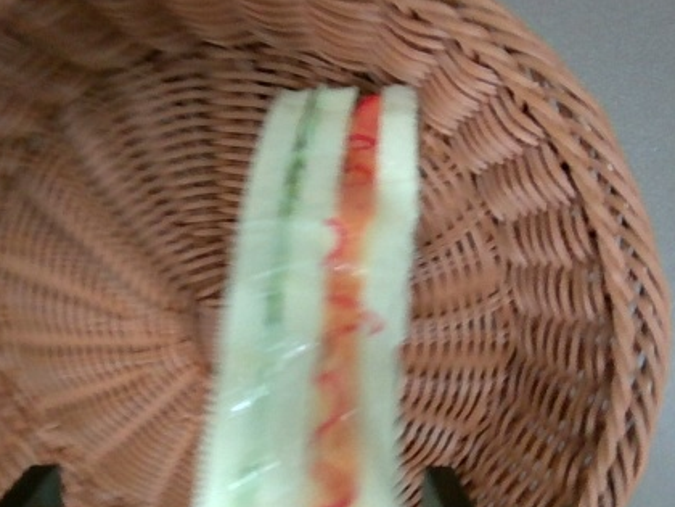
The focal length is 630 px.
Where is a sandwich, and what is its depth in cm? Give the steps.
Pixel: (312, 333)
Edge pixels: (214, 365), (400, 372)
Apparent size = √((400 − 214)² + (372 − 365)²) = 186 px
Real size ≈ 5.0 cm
Distance = focal length × real size ÷ apparent size = 630 × 5.0 ÷ 186 = 16.9 cm
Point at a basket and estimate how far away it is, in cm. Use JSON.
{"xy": [65, 267], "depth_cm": 25.9}
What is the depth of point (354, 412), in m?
0.16
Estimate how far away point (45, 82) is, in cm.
22.7
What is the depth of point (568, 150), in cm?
17.8
